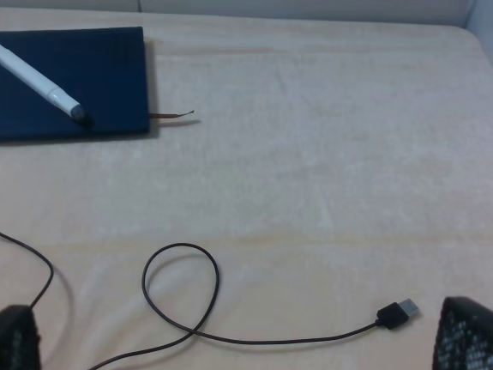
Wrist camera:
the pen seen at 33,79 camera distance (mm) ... 509
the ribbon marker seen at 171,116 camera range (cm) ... 52.4
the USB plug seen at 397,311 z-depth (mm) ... 391
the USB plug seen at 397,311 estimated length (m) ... 0.033
